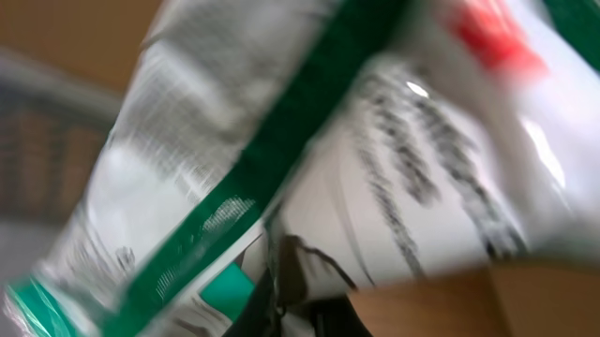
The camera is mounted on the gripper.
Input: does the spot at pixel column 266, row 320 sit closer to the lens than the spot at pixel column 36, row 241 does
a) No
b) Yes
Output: b) Yes
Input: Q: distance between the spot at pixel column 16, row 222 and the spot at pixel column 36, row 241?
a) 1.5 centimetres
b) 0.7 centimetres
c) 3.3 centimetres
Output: c) 3.3 centimetres
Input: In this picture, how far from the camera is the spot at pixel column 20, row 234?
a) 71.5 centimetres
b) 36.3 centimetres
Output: b) 36.3 centimetres
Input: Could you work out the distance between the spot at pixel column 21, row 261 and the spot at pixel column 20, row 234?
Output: 3.4 centimetres.
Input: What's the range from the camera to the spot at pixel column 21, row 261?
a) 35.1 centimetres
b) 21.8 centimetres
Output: a) 35.1 centimetres
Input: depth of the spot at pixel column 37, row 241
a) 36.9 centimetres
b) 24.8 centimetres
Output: a) 36.9 centimetres
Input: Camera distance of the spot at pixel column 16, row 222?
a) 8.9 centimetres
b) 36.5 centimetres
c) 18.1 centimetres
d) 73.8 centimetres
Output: b) 36.5 centimetres
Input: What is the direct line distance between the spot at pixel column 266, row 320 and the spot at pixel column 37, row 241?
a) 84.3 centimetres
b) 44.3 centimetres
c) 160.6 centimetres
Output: b) 44.3 centimetres
